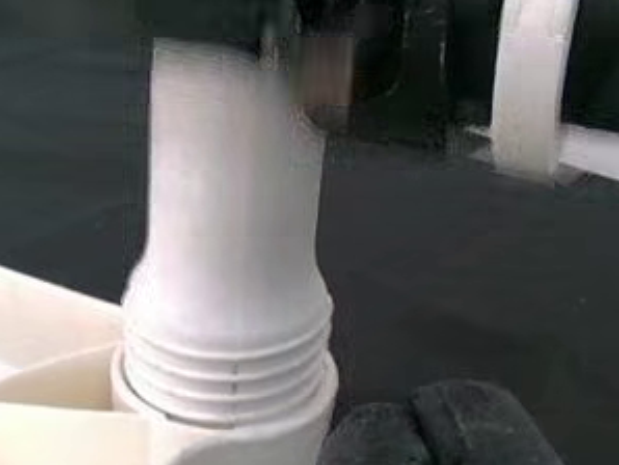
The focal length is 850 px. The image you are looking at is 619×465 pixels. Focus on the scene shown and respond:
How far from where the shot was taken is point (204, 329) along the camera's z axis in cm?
20.3

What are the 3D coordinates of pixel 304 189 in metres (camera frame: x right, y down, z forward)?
(-0.001, -0.009, 0.198)

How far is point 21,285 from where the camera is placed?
0.25 meters

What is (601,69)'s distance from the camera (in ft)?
0.41

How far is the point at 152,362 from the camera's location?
209 mm

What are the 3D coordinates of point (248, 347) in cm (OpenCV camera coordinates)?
(-1.5, 2.8, 20.4)

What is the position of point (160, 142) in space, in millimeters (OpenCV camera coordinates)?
(-33, -19, 192)

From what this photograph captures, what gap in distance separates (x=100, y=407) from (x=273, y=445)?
0.176 ft

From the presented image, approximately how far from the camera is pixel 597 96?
0.13 meters

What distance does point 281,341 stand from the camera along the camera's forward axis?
0.680ft

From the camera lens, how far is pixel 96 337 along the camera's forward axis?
24.6 cm

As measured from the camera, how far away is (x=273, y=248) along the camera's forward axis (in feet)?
0.65

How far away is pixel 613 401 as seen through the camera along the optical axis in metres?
0.30
